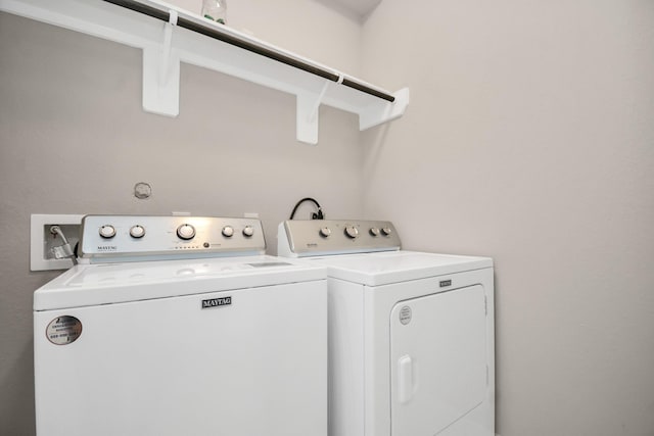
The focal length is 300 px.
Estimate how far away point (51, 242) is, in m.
1.096
